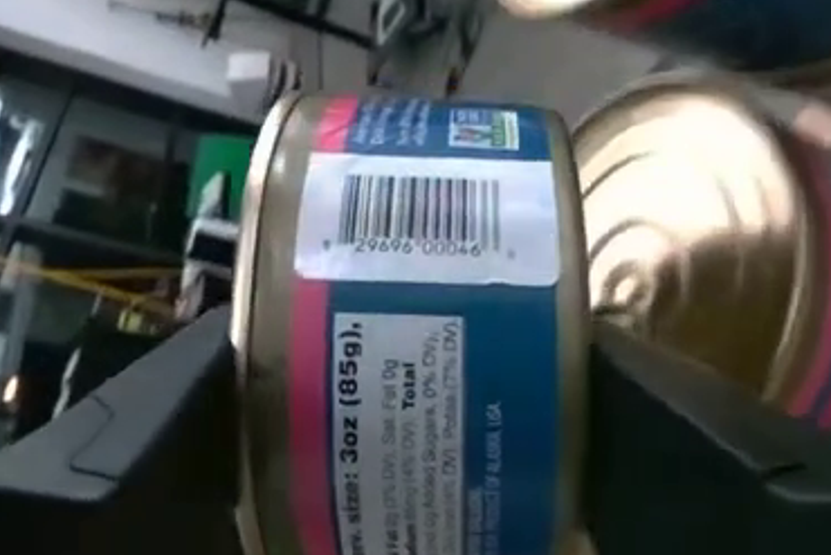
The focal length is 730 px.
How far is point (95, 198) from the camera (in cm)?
420.6
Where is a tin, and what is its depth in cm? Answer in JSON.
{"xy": [414, 317], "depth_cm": 8.1}
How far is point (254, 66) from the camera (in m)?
4.641
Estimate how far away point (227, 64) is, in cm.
465.1
